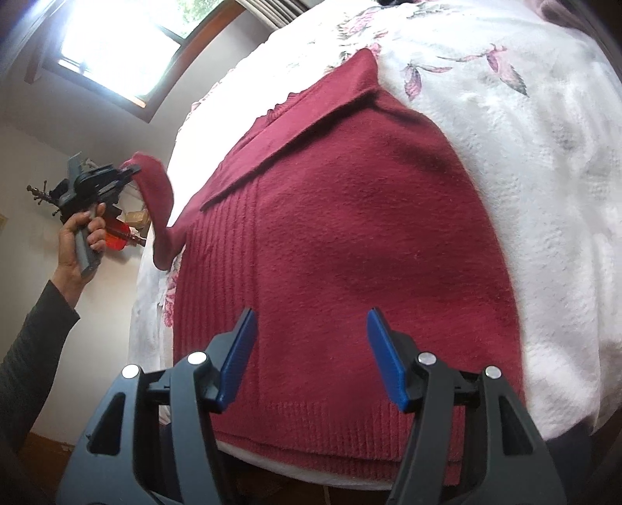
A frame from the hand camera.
Prompt: How far away does the point at (226, 265) sit from the point where this was shot?
Response: around 0.341 metres

Prompt: Give me the range from the camera to the point at (374, 397).
Response: around 0.156 metres

Prompt: Which is closer: the point at (269, 82), the point at (307, 309)?
Response: the point at (307, 309)

Prompt: Estimate the camera's range to the point at (446, 247).
Response: around 0.162 metres

Prompt: In this image, which is closer: the point at (305, 451) or the point at (141, 110)?
Response: the point at (305, 451)

Prompt: Measure the straight-line distance from the point at (307, 309) to the point at (141, 110).
Response: around 2.509 metres

Prompt: Straight-line distance, the point at (226, 265) to the point at (374, 397)?
Response: around 0.273 metres

